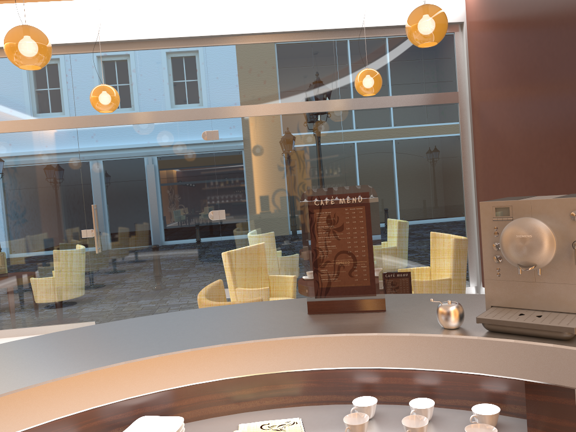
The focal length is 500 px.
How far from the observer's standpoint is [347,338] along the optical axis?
1399mm

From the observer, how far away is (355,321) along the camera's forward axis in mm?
1525

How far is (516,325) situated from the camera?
1252mm

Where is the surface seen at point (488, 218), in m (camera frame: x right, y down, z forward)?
(0.56, 0.01, 1.40)

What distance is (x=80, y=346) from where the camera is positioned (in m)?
1.49

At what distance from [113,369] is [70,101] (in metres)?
5.58

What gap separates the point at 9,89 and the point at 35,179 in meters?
1.12

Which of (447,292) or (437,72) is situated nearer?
(447,292)

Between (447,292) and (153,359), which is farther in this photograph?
(447,292)

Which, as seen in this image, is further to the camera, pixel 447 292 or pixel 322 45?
pixel 322 45

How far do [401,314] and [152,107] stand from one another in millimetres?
5299

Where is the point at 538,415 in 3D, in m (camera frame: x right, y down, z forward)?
(0.64, 0.51, 1.27)

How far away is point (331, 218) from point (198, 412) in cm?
74

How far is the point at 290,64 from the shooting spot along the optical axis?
627 cm

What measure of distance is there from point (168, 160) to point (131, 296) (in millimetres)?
1769

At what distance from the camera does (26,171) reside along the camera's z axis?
20.0 ft

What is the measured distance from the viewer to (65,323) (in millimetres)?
6193

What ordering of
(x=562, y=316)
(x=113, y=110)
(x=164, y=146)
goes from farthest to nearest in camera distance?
(x=164, y=146)
(x=113, y=110)
(x=562, y=316)

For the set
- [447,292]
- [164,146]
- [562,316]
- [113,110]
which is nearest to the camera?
[562,316]

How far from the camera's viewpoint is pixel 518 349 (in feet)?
4.04

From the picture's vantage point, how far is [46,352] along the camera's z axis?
4.75 ft

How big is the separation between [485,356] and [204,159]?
5.30 meters

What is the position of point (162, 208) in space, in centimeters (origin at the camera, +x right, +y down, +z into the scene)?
(-157, -9, 623)
